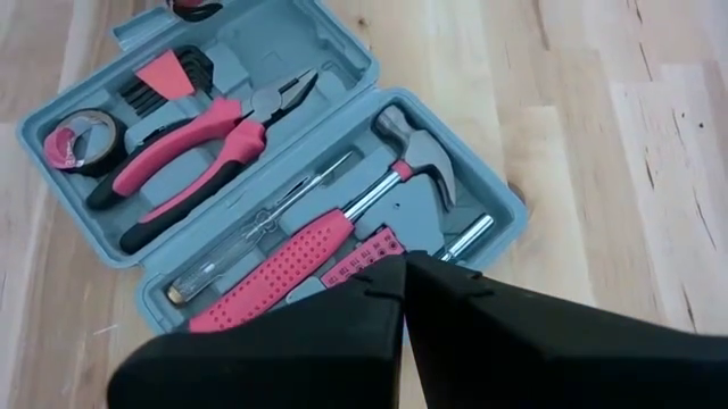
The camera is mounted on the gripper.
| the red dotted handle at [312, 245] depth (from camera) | 21 centimetres |
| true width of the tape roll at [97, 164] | 5 centimetres |
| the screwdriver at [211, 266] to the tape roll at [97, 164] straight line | 10 centimetres |
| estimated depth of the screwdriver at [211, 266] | 21 centimetres |
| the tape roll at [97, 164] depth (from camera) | 22 centimetres |
